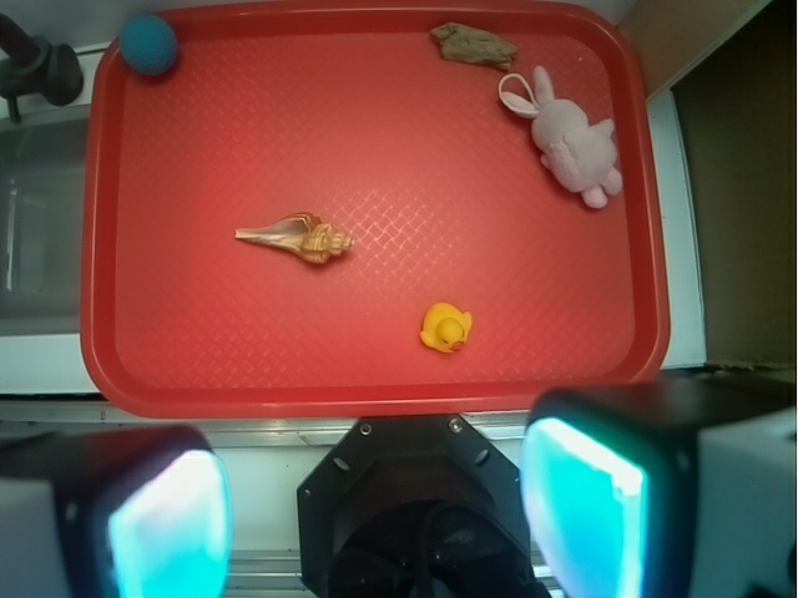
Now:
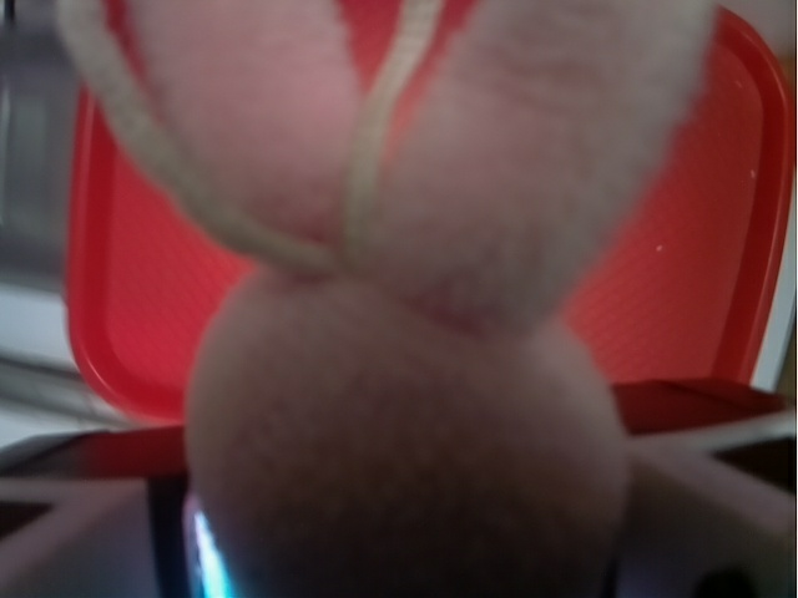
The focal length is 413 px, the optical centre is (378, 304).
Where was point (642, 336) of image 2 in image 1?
[569, 252]
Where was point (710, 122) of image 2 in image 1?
[568, 87]
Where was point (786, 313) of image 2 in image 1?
[685, 211]
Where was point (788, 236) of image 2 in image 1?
[664, 153]
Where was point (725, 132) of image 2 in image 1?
[582, 90]
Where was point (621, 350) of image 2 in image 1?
[556, 267]
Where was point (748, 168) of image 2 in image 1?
[609, 110]
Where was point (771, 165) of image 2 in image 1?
[625, 101]
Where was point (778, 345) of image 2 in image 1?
[690, 238]
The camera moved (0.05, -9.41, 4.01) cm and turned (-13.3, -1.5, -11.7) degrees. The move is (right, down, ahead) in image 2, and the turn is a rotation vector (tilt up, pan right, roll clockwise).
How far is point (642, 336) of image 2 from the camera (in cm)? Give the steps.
Same point in image 1: (569, 252)
Lens distortion: too large to triangulate
Depth by eye ~ 24.0 cm
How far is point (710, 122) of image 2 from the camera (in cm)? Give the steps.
Same point in image 1: (568, 87)
Lens distortion: too large to triangulate
Depth by eye ~ 21.8 cm
